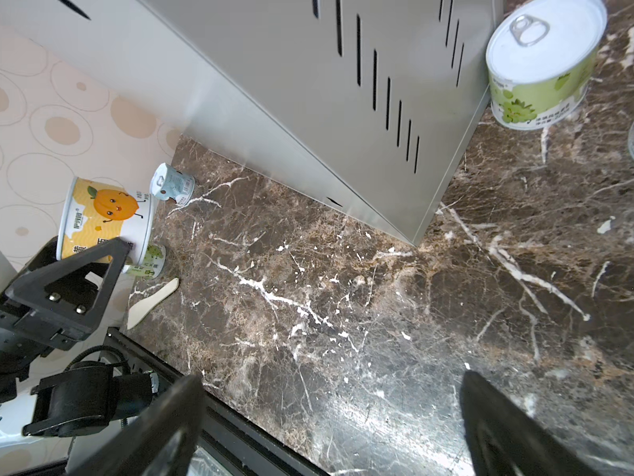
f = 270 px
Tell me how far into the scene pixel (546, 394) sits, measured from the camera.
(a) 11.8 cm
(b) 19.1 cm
b

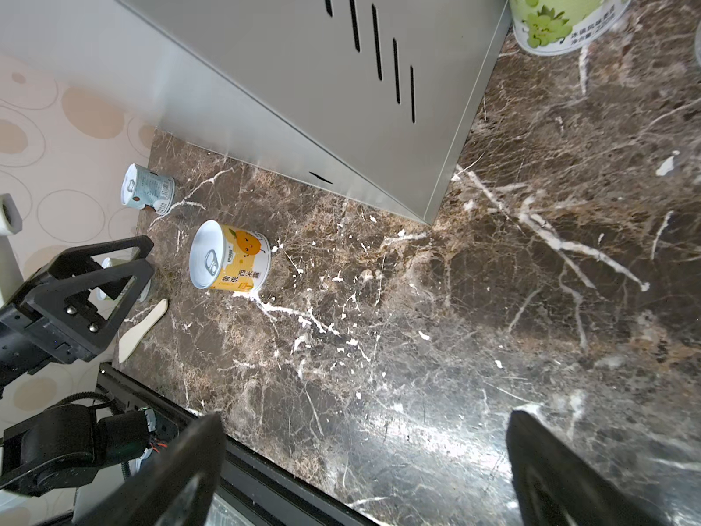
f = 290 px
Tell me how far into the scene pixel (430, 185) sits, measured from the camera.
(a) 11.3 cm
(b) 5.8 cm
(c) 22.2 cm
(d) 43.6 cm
c

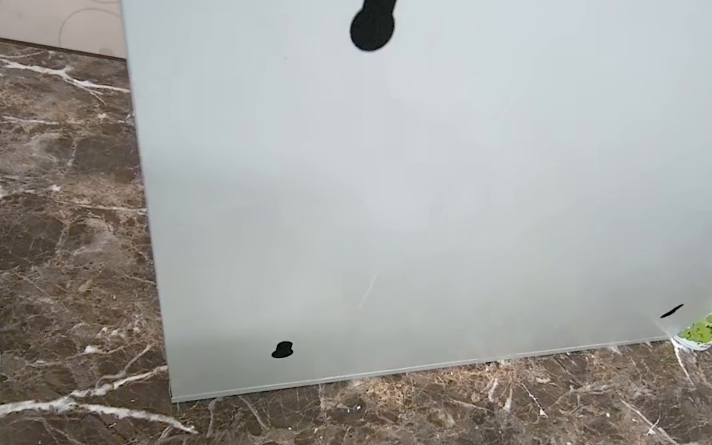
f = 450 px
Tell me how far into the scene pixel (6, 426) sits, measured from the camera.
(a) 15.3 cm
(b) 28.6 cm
b

